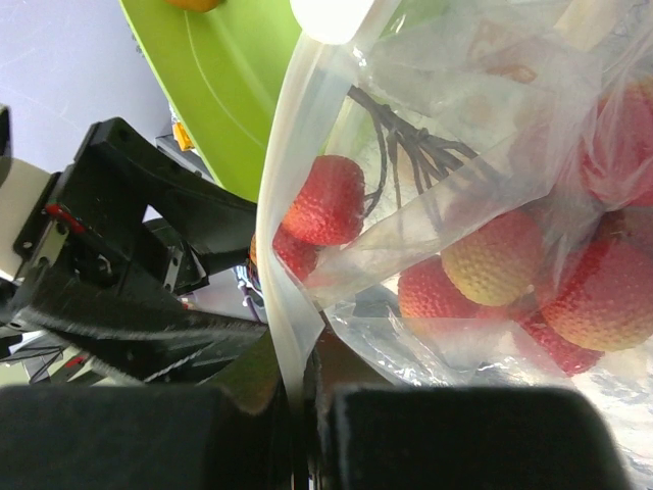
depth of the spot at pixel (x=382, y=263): 18.4 centimetres.
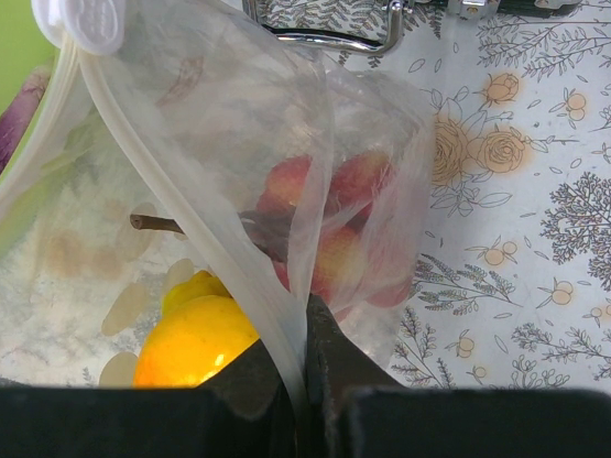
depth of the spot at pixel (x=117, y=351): 36.3 centimetres.
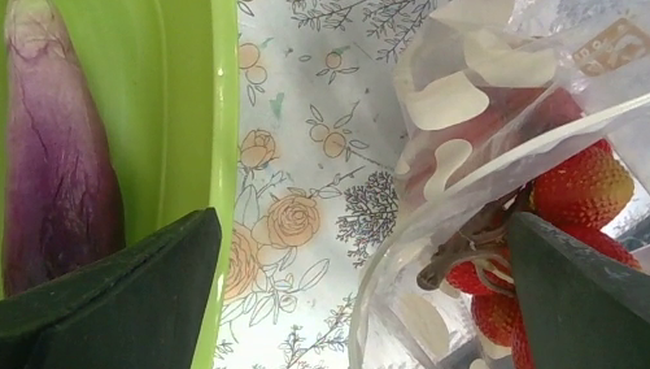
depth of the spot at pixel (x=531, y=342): 13.1 centimetres.
